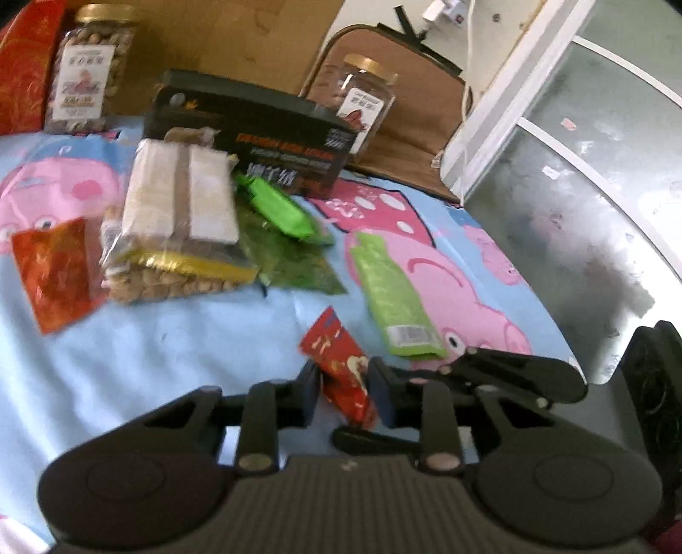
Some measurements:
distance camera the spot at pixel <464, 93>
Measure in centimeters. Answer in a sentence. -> It's about 56.5 centimeters away.
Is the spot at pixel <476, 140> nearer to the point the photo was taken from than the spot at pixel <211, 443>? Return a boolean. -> False
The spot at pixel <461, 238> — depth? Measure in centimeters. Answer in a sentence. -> I'd estimate 46.3 centimeters.
